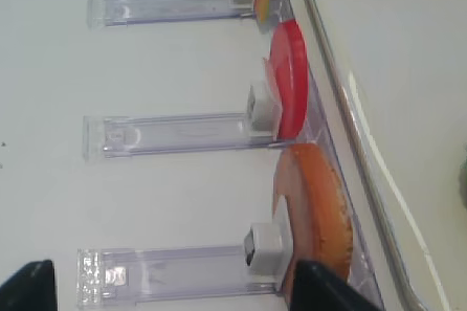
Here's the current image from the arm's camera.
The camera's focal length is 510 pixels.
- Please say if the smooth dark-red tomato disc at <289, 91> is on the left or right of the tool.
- right
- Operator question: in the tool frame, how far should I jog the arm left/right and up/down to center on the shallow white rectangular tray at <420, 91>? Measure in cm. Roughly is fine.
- right: 20 cm / down: 3 cm
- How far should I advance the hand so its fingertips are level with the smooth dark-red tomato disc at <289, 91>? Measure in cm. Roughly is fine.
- approx. 23 cm
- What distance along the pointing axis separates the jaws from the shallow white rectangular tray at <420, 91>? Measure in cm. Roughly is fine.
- approx. 30 cm
